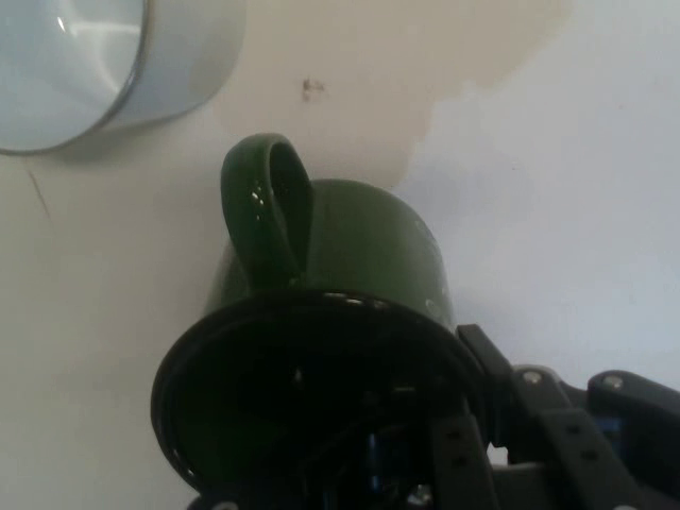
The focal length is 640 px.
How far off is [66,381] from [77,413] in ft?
0.067

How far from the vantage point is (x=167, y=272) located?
0.323 metres

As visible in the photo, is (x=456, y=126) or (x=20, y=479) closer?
(x=456, y=126)

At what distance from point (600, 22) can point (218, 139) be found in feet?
0.549

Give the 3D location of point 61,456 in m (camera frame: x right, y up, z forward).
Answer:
(-0.162, -0.118, 0.377)

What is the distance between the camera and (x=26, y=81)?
0.837ft

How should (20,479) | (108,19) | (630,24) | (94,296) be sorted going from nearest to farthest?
(630,24) < (108,19) < (94,296) < (20,479)

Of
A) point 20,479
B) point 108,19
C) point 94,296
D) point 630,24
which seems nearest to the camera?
point 630,24

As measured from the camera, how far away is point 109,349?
1.133ft

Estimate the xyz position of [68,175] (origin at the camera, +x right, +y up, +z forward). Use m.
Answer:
(-0.133, 0.038, 0.316)

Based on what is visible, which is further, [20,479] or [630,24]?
[20,479]

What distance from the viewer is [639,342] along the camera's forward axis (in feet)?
0.958

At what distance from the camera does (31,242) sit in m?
0.332

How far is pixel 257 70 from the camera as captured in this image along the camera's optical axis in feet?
0.924

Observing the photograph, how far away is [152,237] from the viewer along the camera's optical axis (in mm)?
318

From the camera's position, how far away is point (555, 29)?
0.255 meters

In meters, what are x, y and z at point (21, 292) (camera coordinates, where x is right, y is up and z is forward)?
(-0.169, -0.021, 0.343)

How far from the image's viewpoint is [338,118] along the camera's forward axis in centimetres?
28.2

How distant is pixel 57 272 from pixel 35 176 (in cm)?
5.0

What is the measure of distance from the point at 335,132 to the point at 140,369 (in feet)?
0.551

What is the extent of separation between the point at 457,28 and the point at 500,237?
0.091 meters

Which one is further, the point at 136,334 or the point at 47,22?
the point at 136,334
